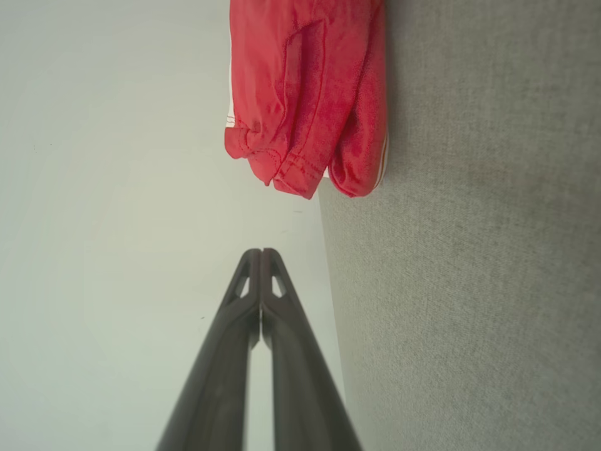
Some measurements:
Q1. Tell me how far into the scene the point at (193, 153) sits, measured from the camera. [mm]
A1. 448 millimetres

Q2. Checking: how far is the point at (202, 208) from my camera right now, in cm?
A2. 48.7 centimetres

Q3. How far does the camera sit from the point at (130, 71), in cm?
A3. 39.9 centimetres

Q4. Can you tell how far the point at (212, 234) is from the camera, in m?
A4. 0.512 metres

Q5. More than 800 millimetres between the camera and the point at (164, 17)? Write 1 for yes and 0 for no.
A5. 0

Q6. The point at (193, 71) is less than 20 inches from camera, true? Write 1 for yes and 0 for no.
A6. 1

